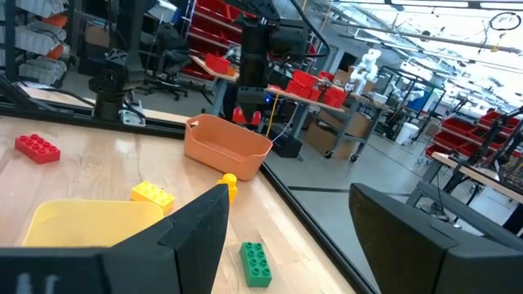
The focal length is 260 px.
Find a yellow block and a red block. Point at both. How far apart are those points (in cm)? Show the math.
Yellow block: at (145, 192), depth ≈ 41.7 cm
Red block: at (31, 145), depth ≈ 42.7 cm
Gap in the image plane ≈ 20.8 cm
Depth gap = 42.7 - 41.7 = 1.0 cm
Total distance = √(gap in the image plane² + depth gap²) = √(20.8² + 1.0²) = 20.8 cm
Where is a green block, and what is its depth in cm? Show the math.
Pixel: (258, 277)
Edges: (242, 267), (266, 262)
Apparent span = √((266 - 242)² + (267 - 262)²) = 25 px
Actual span ≈ 3.5 cm
Distance from the camera = focal length × actual span / apparent span = 260 × 3.5 / 25 = 36.4 cm
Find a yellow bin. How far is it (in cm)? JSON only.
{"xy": [77, 223], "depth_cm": 30.3}
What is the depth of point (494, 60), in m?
4.21
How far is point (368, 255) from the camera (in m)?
0.09
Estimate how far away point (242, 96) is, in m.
0.51
